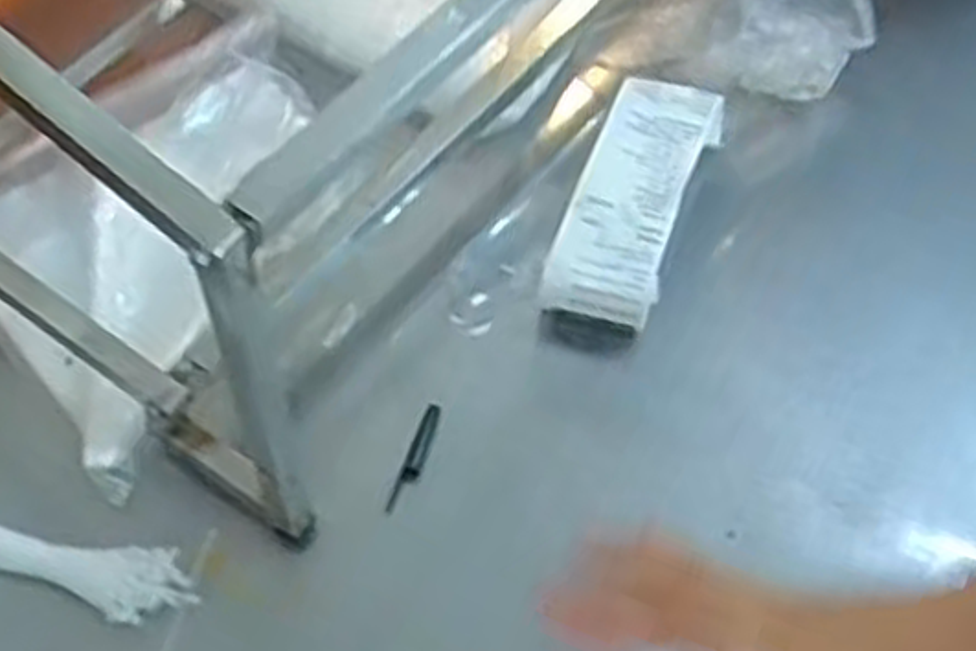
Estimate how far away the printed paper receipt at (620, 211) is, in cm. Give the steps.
Opposite edges: (681, 85), (580, 343)
Physical size ~ 15.5 cm
Apparent size = sqrt((681 - 580)**2 + (343 - 85)**2) = 277 px
Focal length ~ 1270 px
Distance from the camera = focal length * physical size / apparent size = 1270 * 15.5 / 277 = 71.1 cm
